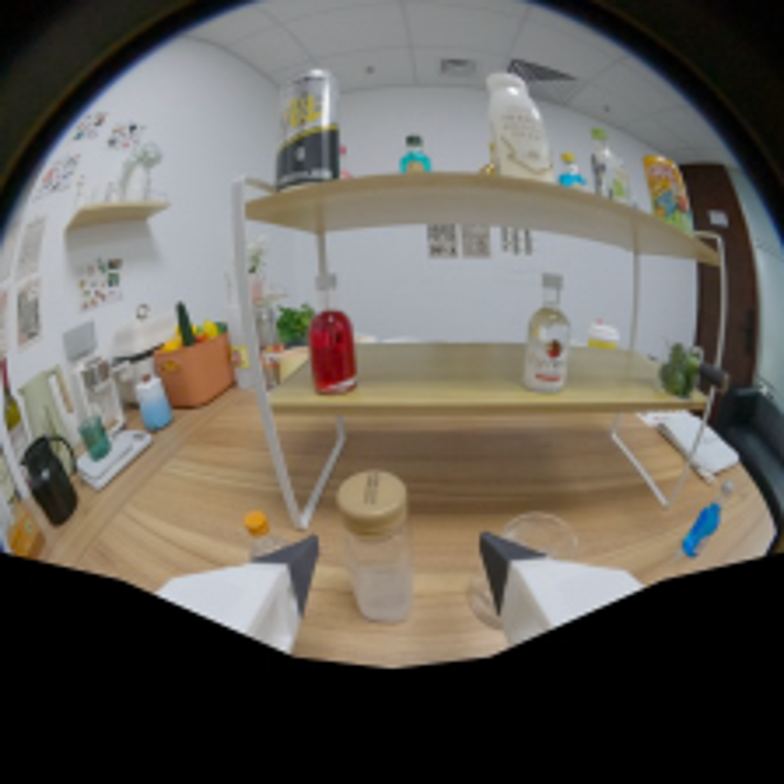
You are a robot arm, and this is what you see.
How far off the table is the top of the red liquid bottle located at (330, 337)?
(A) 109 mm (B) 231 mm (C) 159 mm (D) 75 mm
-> B
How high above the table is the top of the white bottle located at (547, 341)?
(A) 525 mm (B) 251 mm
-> B
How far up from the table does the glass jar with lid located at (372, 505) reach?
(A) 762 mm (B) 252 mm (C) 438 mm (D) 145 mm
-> D
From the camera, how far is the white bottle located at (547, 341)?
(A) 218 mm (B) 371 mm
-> A
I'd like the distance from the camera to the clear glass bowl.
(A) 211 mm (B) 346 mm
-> A
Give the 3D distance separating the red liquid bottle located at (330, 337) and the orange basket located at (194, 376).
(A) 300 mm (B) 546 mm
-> B
